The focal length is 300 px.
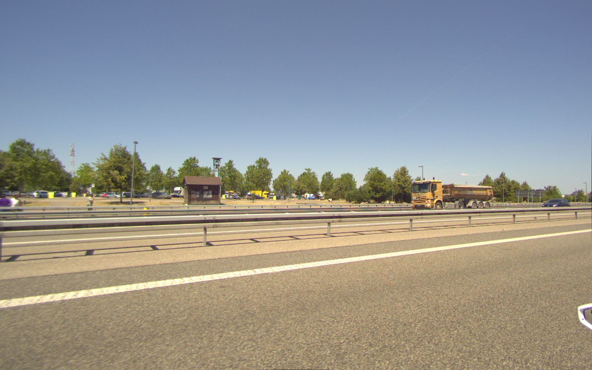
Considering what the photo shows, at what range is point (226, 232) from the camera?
10692mm

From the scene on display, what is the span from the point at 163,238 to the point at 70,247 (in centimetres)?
222

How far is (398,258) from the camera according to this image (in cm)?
673

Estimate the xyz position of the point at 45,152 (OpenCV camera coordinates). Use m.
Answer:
(-57.35, -7.59, 68.96)

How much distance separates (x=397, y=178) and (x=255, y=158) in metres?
33.1

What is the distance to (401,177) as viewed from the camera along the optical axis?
63074mm

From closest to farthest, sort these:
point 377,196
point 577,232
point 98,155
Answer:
1. point 577,232
2. point 98,155
3. point 377,196

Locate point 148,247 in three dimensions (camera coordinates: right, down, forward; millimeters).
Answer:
(-3663, 1416, 7444)

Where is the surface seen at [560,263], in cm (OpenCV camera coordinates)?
(560, 156, 648)

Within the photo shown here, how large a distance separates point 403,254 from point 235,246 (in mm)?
4106

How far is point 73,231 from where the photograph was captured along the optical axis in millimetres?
6233

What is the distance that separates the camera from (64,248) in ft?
23.9

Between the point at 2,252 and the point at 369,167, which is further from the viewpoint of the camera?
the point at 369,167

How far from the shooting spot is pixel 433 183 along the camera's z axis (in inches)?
1331

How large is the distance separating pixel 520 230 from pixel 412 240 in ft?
19.4

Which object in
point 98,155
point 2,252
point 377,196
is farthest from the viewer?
point 377,196

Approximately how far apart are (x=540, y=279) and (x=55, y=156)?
9122 centimetres

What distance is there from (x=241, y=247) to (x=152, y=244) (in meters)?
2.31

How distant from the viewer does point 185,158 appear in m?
64.7

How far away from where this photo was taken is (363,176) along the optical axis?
71.0m

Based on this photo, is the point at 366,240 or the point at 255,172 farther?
the point at 255,172

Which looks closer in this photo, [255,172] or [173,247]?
[173,247]

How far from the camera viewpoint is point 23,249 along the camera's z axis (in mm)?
7251
